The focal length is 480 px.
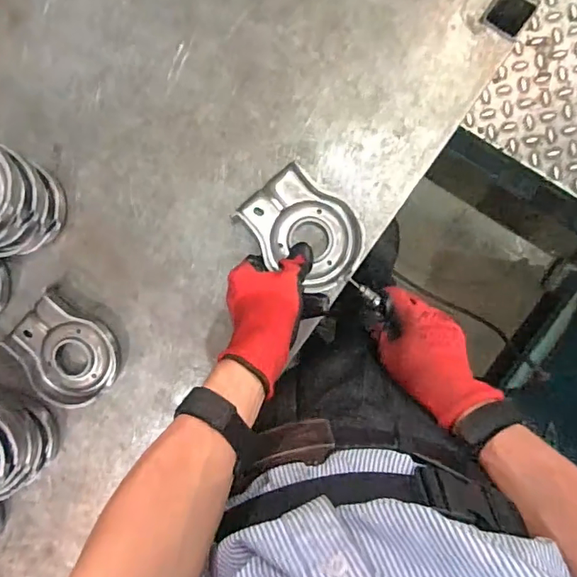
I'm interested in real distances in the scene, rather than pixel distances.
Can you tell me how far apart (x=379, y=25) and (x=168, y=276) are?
1.116 feet

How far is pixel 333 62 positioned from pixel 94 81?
258 millimetres

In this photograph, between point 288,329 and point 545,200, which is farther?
point 545,200

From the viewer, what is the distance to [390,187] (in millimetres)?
501

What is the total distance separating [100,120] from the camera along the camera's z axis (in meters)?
0.510

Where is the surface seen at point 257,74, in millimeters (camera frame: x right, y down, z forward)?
(-33, -228, 506)

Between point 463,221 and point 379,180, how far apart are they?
830 mm

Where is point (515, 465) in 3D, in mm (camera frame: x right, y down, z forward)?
(176, 137, 392)

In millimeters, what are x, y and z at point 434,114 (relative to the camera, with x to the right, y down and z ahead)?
(146, -175, 489)

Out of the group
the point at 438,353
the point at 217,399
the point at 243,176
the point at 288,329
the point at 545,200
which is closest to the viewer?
the point at 217,399

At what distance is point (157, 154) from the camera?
51.7 cm

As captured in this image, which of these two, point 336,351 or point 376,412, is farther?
point 336,351

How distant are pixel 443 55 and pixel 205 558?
1.602 feet

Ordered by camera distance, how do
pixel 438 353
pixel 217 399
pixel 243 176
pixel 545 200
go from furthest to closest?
pixel 545 200 > pixel 243 176 > pixel 438 353 > pixel 217 399

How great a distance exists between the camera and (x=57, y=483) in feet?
1.820

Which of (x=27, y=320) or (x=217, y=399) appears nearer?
(x=217, y=399)

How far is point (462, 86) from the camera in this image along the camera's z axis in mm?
483

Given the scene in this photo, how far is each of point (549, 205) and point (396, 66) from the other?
84.3cm

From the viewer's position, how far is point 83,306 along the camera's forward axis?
533 millimetres

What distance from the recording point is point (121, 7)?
0.495 meters

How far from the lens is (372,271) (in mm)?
1210

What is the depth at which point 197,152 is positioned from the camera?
514 millimetres

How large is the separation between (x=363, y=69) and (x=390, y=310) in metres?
0.248
